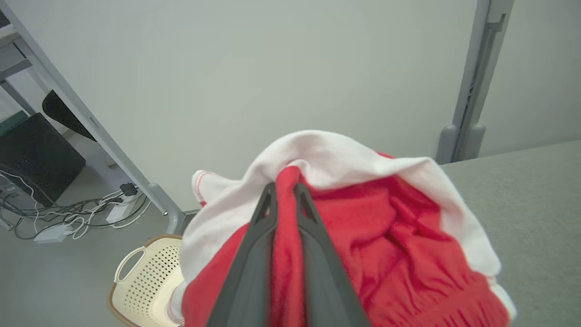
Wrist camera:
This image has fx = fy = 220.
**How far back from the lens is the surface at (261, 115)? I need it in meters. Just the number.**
0.597

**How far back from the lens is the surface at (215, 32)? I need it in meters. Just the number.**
0.467

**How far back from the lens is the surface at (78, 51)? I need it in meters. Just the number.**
0.469

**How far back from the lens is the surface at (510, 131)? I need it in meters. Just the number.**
0.626

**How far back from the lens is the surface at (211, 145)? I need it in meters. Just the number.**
0.653

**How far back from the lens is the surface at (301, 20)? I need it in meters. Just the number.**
0.460

